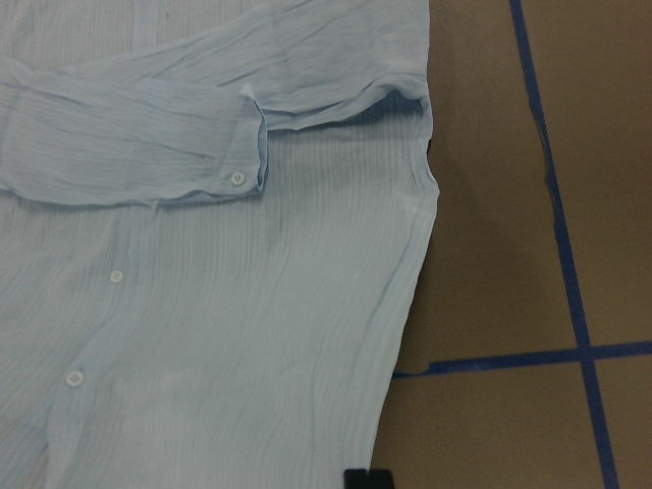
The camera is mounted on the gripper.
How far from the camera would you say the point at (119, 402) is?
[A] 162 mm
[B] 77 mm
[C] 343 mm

[C] 343 mm

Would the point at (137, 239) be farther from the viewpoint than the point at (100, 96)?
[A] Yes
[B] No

[B] No

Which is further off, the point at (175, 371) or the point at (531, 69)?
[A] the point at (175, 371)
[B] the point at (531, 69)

[B] the point at (531, 69)

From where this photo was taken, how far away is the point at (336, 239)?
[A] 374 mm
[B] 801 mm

[A] 374 mm

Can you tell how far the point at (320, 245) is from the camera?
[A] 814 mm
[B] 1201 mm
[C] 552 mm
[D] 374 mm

[D] 374 mm

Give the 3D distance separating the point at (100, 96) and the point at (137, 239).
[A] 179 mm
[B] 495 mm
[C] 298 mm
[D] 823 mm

[A] 179 mm

